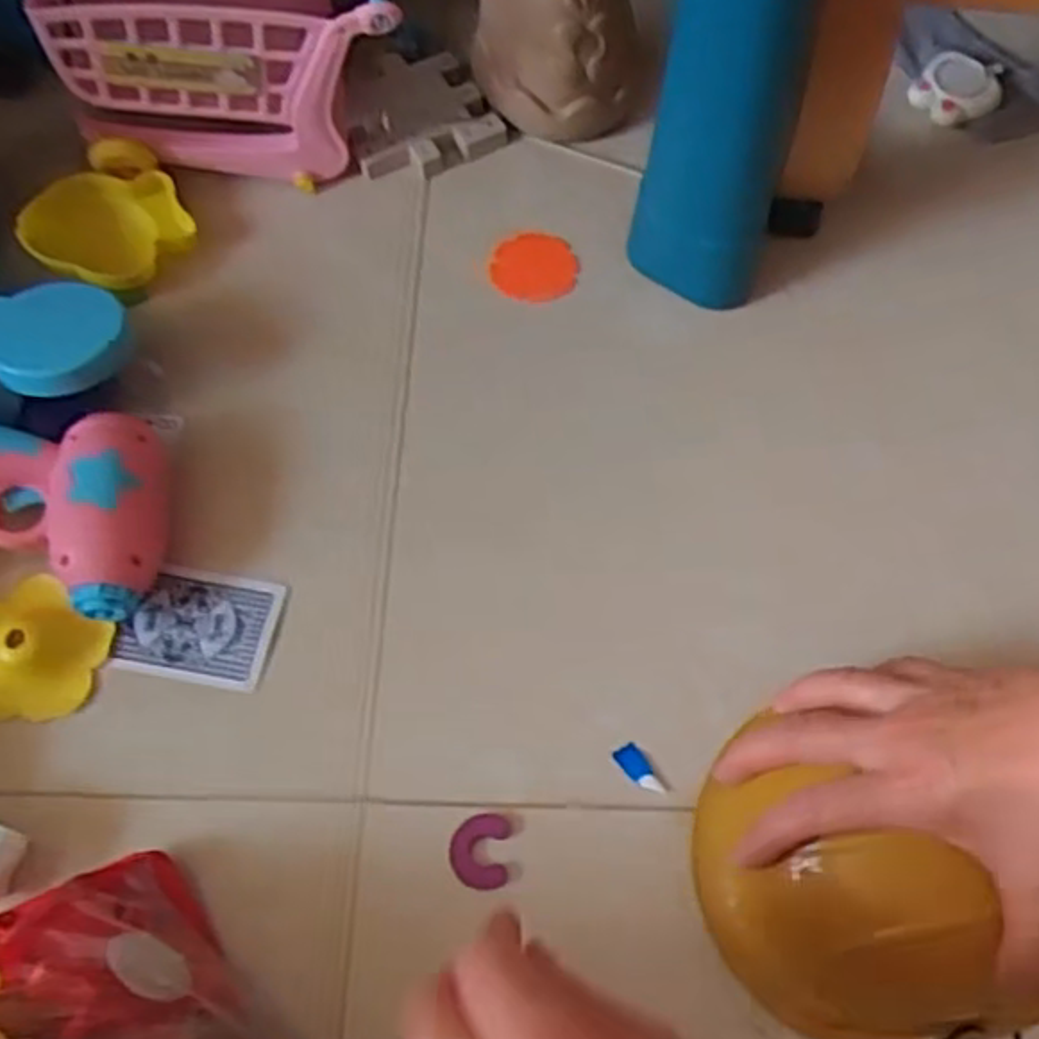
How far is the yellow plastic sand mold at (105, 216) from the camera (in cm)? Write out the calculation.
Endpoints: (35, 262), (154, 153)
Actual span ~ 8.9 cm
Span in the image = sqrt((154 - 35)**2 + (262 - 153)**2) = 161 px
Focal length ~ 1090 px
Depth = focal length * actual span / span in the image = 1090 * 8.9 / 161 = 60.3 cm
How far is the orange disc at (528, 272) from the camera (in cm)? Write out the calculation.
Endpoints: (487, 267), (580, 267)
Actual span ~ 5.3 cm
Span in the image = 580 - 487 = 93 px
Depth = focal length * actual span / span in the image = 1090 * 5.3 / 93 = 62.1 cm
